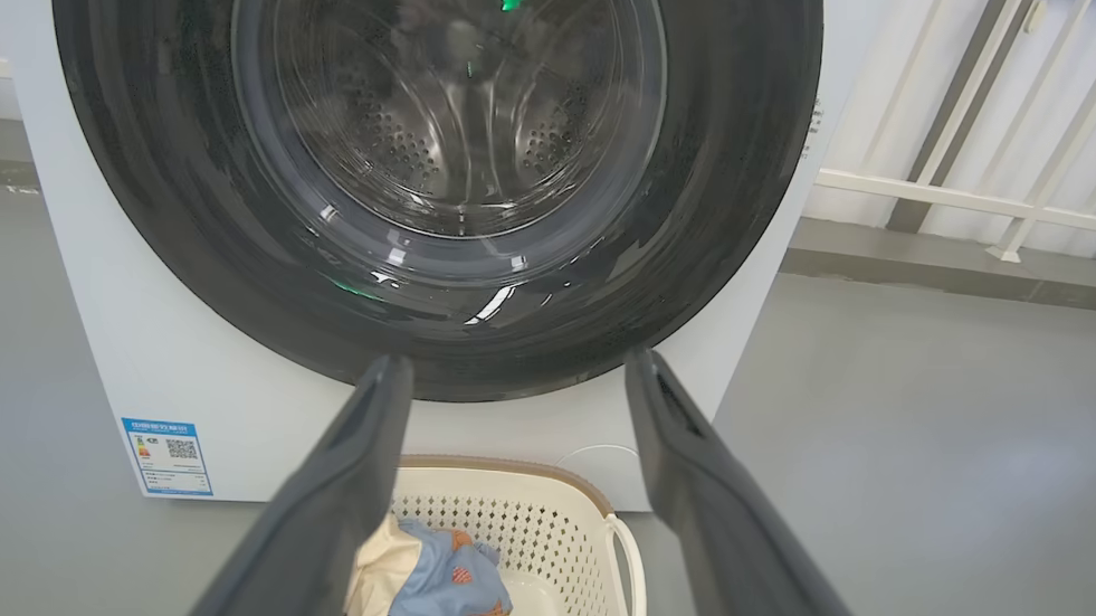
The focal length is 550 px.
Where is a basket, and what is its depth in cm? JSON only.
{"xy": [518, 504], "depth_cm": 52.9}
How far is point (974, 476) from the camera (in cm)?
77.7
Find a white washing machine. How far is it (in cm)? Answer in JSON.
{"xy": [419, 105], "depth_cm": 42.4}
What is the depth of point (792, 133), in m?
0.355
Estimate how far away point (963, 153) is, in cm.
122.9
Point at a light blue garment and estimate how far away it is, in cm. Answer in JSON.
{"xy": [454, 591], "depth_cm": 42.1}
